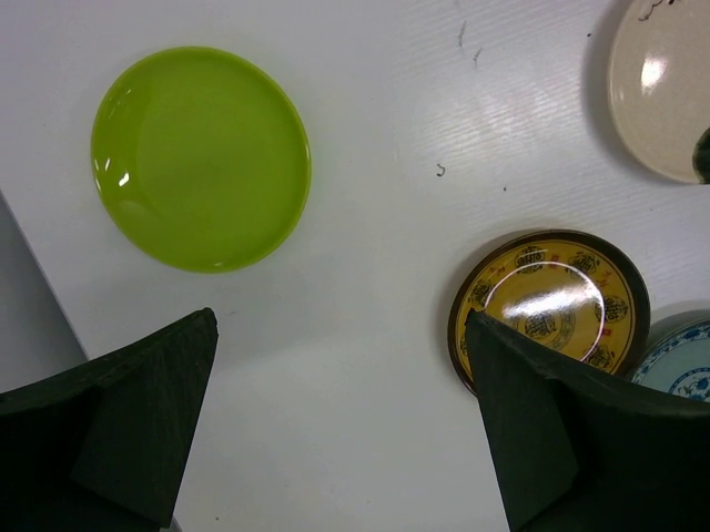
How deep is the lime green plate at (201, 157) relative to the fingertips, in the gripper's pointing direction?
6.9 inches
To grab the lime green plate, do I steer left or right?
left
